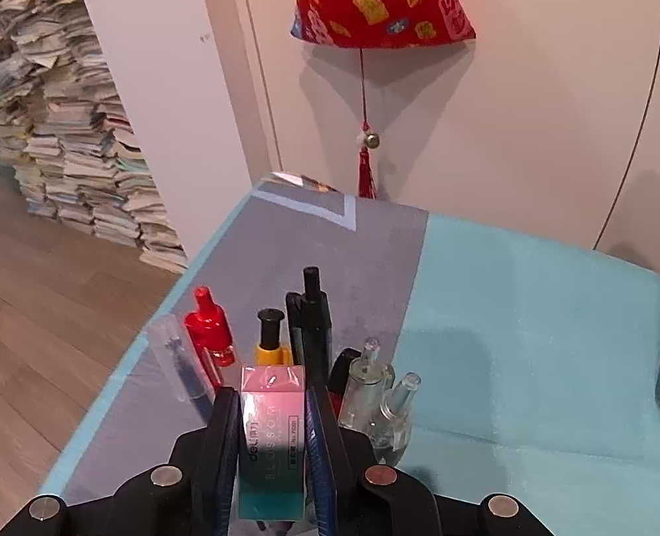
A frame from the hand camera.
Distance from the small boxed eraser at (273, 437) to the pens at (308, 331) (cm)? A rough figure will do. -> 4
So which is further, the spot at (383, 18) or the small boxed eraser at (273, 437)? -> spot at (383, 18)
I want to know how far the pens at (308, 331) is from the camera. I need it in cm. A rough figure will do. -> 14
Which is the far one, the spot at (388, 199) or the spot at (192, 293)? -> spot at (388, 199)
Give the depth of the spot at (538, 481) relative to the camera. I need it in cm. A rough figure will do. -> 20
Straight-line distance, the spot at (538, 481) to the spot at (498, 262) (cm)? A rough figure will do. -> 17
